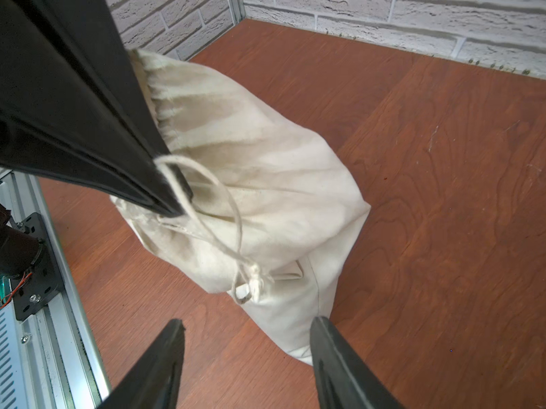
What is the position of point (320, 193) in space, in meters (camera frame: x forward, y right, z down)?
(0.147, 0.029, -0.007)

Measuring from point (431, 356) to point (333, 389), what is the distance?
0.22 metres

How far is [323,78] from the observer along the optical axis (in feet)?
1.59

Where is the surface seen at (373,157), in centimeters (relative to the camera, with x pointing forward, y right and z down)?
(36.8, 15.1, -6.7)

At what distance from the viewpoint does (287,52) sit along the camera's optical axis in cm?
55.4

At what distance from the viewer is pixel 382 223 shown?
31.4cm

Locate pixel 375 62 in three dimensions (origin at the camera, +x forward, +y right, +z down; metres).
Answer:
(0.483, 0.204, -0.267)

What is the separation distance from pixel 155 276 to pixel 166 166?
28.8 centimetres

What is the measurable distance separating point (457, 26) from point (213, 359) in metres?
0.64

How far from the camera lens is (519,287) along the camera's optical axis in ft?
0.86

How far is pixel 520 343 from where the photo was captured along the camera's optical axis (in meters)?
0.24

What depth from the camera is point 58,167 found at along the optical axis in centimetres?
7.8

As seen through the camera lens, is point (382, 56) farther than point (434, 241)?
Yes

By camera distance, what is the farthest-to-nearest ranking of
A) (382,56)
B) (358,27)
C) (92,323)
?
(358,27) → (382,56) → (92,323)

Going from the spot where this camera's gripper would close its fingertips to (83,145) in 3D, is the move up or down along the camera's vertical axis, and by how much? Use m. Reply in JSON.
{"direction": "up", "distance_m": 0.065}

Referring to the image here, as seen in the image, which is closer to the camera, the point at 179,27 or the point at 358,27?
the point at 358,27

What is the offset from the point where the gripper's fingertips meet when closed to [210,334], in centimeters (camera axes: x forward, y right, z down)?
(17.6, -6.6, 9.6)

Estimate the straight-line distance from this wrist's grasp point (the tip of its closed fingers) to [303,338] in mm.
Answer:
139

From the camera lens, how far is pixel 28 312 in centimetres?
30.3

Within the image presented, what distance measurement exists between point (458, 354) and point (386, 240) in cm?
11.7

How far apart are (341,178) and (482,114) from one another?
36.7 cm

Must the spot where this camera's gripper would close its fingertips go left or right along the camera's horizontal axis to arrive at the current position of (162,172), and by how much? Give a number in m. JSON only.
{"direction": "left", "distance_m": 0.032}

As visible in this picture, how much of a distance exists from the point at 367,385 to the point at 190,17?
2.765ft

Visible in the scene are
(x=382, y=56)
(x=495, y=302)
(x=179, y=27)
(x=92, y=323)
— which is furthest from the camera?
(x=179, y=27)

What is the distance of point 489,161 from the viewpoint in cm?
34.0

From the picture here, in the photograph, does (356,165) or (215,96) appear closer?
(215,96)

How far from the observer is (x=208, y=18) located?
2.239 ft
